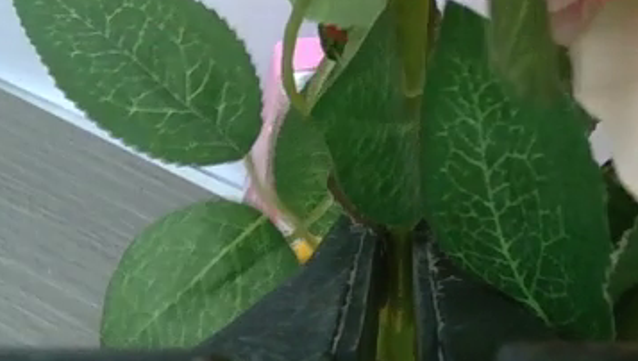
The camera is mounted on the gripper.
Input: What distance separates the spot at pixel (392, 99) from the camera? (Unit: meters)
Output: About 0.109 meters.
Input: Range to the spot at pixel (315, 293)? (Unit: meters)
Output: About 0.100 meters.
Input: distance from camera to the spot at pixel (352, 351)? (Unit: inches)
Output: About 3.6 inches.
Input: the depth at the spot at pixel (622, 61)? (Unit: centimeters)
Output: About 7.8 centimeters.
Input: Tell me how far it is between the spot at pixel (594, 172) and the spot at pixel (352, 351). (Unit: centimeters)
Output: About 3.7 centimeters.
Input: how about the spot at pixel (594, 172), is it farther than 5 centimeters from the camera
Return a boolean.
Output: True
